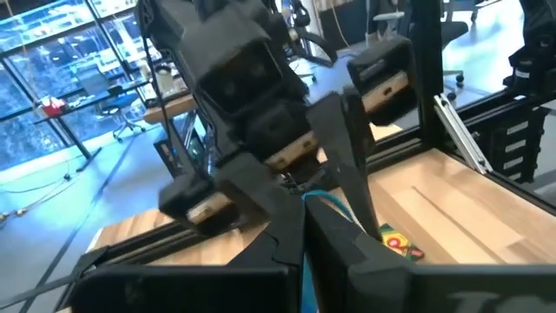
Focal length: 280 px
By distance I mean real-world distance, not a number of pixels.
As the crow flies, the spot at (44, 43) to the spot at (19, 191) is 193 cm.
Comparing how far the spot at (123, 188) and the spot at (446, 102) are from the camera, the nearer is the spot at (446, 102).
The spot at (44, 43) is at a depth of 357 cm.
From the spot at (75, 91) to the spot at (23, 185) it is 143 cm.
The range from the camera to the spot at (75, 91) is 376 cm.
